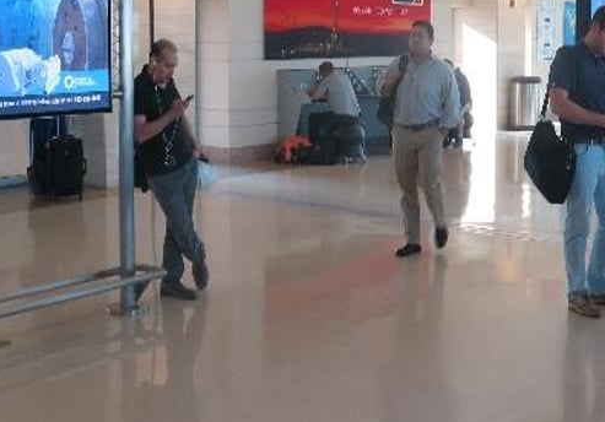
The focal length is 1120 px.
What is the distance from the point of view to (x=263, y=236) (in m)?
9.05

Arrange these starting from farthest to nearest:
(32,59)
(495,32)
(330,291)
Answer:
1. (495,32)
2. (330,291)
3. (32,59)

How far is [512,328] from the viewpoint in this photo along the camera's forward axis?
6.23m

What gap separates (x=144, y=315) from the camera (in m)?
6.56

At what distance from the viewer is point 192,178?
22.3 ft

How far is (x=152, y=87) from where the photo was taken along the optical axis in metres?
6.56

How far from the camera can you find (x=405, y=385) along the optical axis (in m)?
5.25

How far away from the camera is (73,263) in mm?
7996

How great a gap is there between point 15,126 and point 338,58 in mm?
5280

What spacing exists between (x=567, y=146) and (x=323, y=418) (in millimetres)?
2351

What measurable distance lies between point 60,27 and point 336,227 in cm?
398

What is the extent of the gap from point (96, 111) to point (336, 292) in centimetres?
193

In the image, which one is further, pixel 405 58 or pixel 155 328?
pixel 405 58

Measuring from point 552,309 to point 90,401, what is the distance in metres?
2.91

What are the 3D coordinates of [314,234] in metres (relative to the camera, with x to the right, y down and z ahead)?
(0.10, 0.19, 9.11)

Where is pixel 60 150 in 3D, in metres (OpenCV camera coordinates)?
(-2.40, -0.60, 11.06)

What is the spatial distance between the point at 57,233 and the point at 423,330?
4.05m

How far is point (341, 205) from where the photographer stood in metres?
10.7

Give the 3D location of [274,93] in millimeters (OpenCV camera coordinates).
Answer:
(-373, -1546, 14705)

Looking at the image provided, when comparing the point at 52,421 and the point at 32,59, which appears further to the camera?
the point at 32,59

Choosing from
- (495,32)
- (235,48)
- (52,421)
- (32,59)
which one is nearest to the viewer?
(52,421)

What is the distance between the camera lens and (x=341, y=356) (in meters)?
5.71
